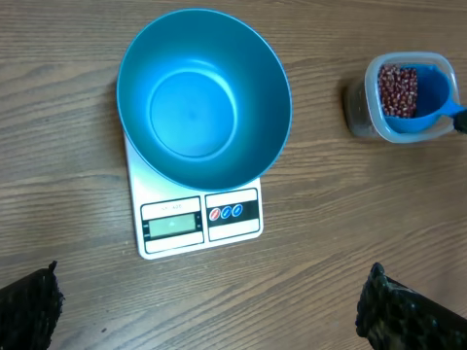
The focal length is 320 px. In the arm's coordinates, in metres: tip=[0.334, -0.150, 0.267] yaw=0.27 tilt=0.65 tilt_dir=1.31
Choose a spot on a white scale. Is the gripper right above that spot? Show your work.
White scale: pixel (200, 218)
Spot straight below the gripper: (125, 227)
Error right in the picture ≈ 0.082 m
Error up in the picture ≈ 0.010 m
Picture right, in the arm's axes = (cos(yaw), sin(yaw)) = (cos(0.27), sin(0.27)) = (0.964, 0.267)
Picture up, in the arm's axes = (-sin(yaw), cos(yaw)) = (-0.267, 0.964)
Move = error right * picture right + error up * picture up = 0.082 * (0.964, 0.267) + 0.010 * (-0.267, 0.964) = (0.076, 0.032) m
Target = tip + move = (0.334, -0.150) + (0.076, 0.032) = (0.410, -0.118) m
Distance to move = sqrt(0.076^2 + 0.032^2) = 0.082 m
Lined up (within 0.02 m)? 0.082 >= 0.02, so no
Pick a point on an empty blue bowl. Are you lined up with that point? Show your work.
Empty blue bowl: pixel (203, 97)
Spot straight below the gripper: (125, 227)
Error right in the picture ≈ 0.075 m
Error up in the picture ≈ 0.144 m
Picture right, in the arm's axes = (cos(yaw), sin(yaw)) = (cos(0.27), sin(0.27)) = (0.964, 0.267)
Picture up, in the arm's axes = (-sin(yaw), cos(yaw)) = (-0.267, 0.964)
Move = error right * picture right + error up * picture up = 0.075 * (0.964, 0.267) + 0.144 * (-0.267, 0.964) = (0.034, 0.159) m
Target = tip + move = (0.334, -0.150) + (0.034, 0.159) = (0.368, 0.009) m
Distance to move = sqrt(0.034^2 + 0.159^2) = 0.163 m
Lined up (within 0.02 m)? 0.163 >= 0.02, so no
